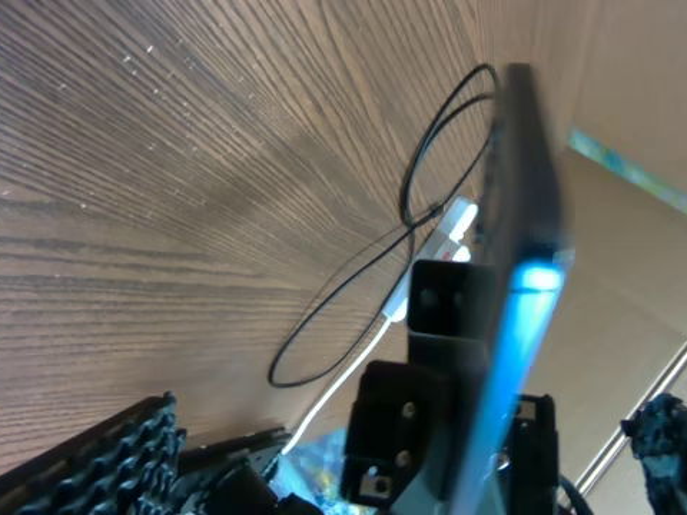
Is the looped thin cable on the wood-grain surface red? No, the looped cable is black.
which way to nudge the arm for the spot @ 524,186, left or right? right
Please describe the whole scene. A brown wood-grain surface fills much of the view, with a looped dark cable and a white cord with a pale block on it. A dark, blurry slab with a glowing blue edge stands in front, beside black bracket-like parts. Black bumpy parts show at the lower left, and a shiny metal rod is at the lower right.
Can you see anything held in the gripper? No, nothing can clearly be seen in its grip.
